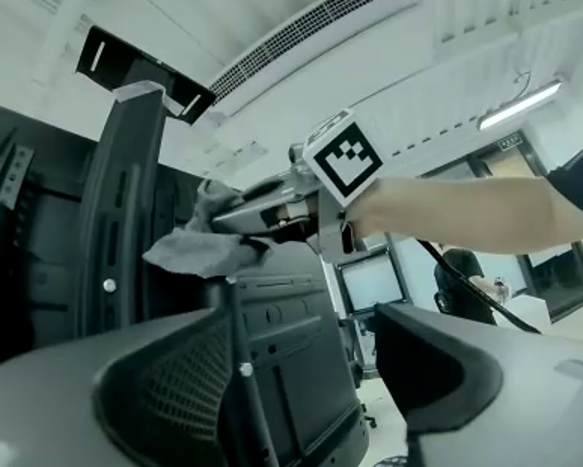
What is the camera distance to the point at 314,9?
81.8 centimetres

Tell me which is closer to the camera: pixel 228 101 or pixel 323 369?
pixel 323 369

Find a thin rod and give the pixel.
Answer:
(253, 421)

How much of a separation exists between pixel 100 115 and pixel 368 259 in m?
3.66

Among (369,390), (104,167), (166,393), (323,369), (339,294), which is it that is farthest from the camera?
(339,294)

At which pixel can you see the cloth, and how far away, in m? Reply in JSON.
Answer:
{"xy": [195, 252], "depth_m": 0.228}

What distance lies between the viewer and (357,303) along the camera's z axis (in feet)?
11.44

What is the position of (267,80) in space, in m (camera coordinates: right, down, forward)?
(-0.156, -0.908, 1.171)

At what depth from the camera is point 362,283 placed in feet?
11.41

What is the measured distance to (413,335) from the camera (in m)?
0.06

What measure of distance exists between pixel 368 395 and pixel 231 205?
330.7cm

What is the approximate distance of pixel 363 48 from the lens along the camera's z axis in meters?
1.02

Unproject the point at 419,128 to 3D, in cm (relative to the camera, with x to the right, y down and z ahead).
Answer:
(162.6, -129.5, 242.6)

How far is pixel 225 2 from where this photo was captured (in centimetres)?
84.8

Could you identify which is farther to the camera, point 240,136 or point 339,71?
point 240,136

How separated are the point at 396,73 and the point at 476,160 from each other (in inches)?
101.05

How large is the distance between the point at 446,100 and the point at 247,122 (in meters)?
2.21

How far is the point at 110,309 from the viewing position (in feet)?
0.58

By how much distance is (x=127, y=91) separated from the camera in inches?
9.14
